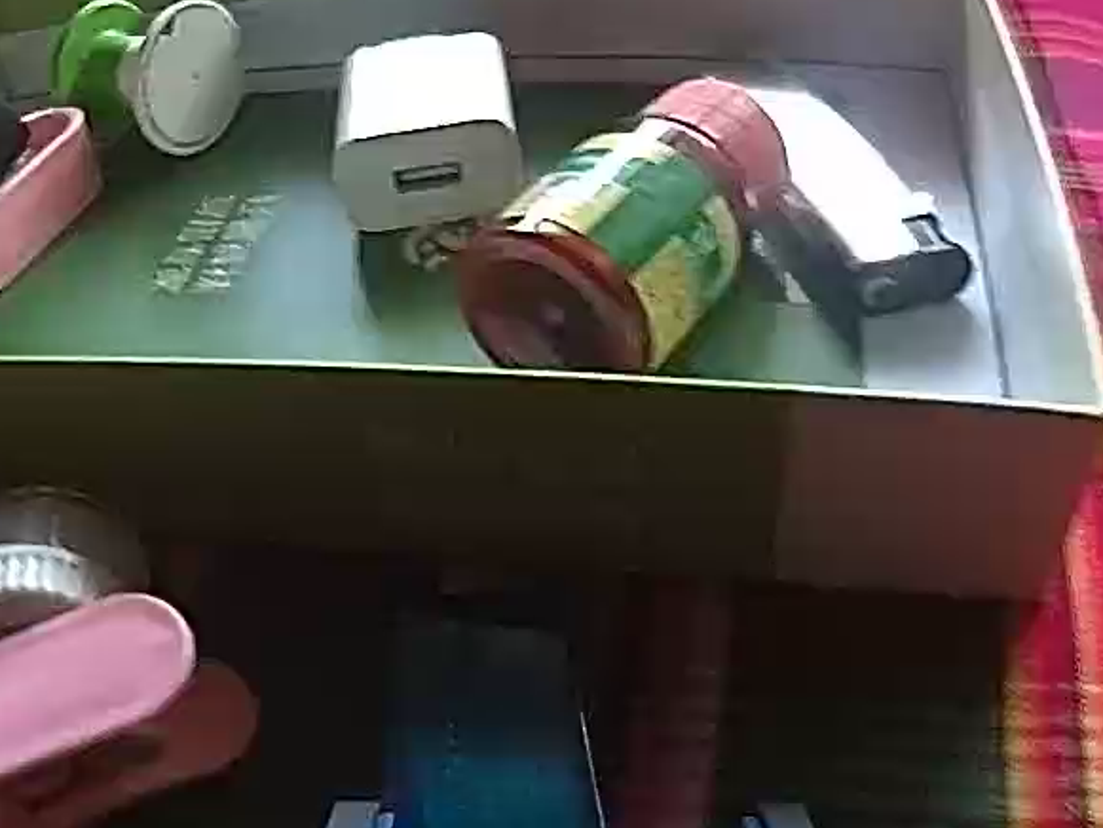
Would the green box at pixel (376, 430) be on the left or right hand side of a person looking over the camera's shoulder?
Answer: left
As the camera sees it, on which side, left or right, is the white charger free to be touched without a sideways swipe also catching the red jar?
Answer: left
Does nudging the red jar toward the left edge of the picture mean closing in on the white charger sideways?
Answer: yes
